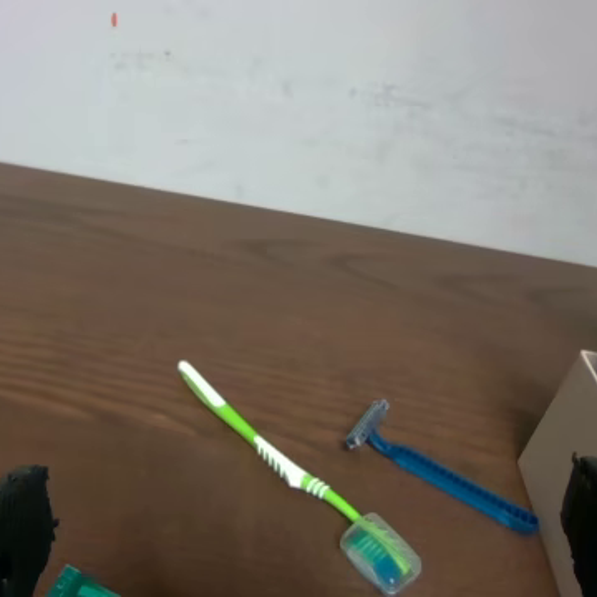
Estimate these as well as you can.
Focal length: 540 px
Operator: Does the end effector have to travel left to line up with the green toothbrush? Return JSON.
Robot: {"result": false}
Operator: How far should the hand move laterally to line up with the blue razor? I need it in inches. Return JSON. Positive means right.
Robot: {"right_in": 4}
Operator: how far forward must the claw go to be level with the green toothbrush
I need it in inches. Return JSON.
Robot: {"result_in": 4}
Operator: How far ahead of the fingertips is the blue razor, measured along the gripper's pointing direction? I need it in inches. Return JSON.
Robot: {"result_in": 6}
